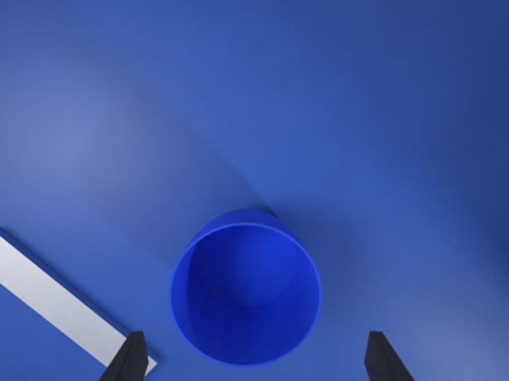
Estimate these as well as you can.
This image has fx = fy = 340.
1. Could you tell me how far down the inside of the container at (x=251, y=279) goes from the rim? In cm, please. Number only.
5.4
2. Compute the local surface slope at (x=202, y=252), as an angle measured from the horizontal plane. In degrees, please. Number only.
0
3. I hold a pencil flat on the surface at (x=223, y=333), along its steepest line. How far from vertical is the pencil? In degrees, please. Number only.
3
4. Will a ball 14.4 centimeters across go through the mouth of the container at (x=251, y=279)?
No
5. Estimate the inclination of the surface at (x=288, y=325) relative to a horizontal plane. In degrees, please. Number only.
87
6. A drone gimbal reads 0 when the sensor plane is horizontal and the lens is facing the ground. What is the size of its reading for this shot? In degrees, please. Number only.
8
